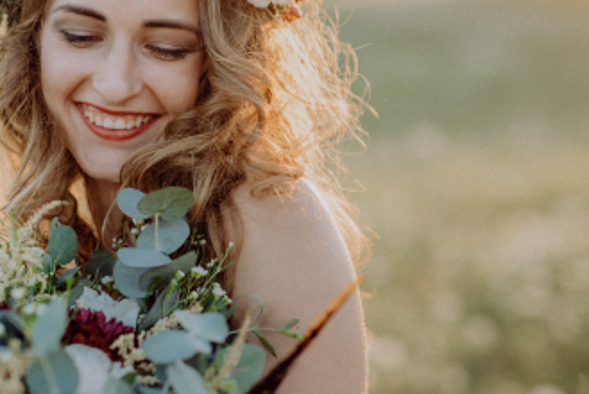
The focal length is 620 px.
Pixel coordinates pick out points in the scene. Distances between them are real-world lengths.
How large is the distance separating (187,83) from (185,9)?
0.79 feet

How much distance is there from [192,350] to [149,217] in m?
0.58

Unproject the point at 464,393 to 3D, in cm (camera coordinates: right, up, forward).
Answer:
(120, -141, 488)

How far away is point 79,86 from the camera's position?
6.75 ft

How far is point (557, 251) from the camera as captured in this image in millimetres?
6455

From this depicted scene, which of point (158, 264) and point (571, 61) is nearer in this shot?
point (158, 264)

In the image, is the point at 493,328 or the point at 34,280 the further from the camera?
the point at 493,328

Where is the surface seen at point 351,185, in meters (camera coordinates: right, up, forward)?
(0.78, 0.18, 9.11)

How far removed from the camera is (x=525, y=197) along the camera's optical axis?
8.16 metres

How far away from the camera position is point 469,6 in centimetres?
1950

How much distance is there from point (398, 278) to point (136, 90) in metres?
4.78

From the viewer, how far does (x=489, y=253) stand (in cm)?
663

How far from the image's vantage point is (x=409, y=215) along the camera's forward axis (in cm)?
769

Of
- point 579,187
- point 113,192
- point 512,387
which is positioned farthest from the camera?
point 579,187

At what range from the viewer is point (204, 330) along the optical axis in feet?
3.92

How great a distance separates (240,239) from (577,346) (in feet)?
14.1

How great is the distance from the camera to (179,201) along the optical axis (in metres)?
1.66

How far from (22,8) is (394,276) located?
4.85 m

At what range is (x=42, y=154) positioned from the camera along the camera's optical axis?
2.48 meters

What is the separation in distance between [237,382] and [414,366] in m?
4.13

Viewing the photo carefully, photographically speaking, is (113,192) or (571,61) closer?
(113,192)

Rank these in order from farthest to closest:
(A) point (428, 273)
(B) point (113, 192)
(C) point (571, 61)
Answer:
(C) point (571, 61)
(A) point (428, 273)
(B) point (113, 192)

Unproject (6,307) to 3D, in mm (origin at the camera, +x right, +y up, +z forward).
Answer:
(-679, -262, 1415)
